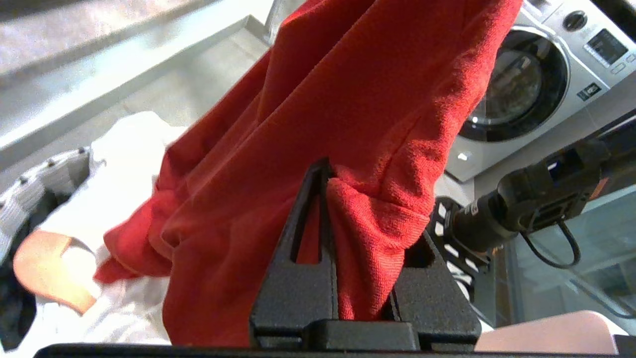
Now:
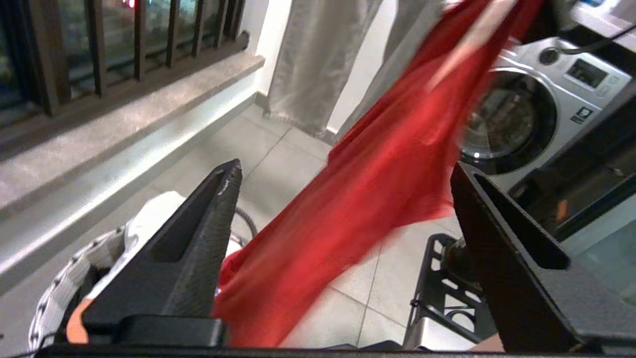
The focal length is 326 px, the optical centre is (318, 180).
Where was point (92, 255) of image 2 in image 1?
[46, 178]
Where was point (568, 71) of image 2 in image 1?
[589, 42]
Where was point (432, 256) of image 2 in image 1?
[435, 219]
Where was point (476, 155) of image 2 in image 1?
[474, 119]
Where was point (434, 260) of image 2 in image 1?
[438, 224]
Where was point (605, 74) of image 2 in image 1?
[625, 51]
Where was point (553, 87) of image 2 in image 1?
[570, 56]
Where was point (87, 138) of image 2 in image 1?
[40, 33]
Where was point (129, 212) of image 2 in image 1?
[95, 131]
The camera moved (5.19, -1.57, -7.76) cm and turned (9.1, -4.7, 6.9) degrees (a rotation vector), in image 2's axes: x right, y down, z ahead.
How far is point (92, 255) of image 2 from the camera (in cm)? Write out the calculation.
Match in image 1: (46, 178)
Lens distortion: small
With the camera's turn undone = (46, 178) rotated by (-9.1, 4.7, -6.9) degrees = (89, 259)
Parallax in y = 259 - 255 = 4 px, too small to triangulate
Depth ~ 59.2 cm
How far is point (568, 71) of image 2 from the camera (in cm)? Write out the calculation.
Match in image 1: (589, 42)
Lens distortion: small
With the camera's turn undone = (589, 42) rotated by (-9.1, 4.7, -6.9) degrees = (602, 60)
Parallax in x = 602 - 568 = 34 px
Pixels from centre = 602 - 318 = 284 px
Depth = (focal length * move right - pixels from centre * move ahead) / parallax = (326 * 5.19 - 284 * (-7.76)) / 34 = (1691.94 - (-2203.84)) / 34 = 3895.78 / 34 = 114.6 cm
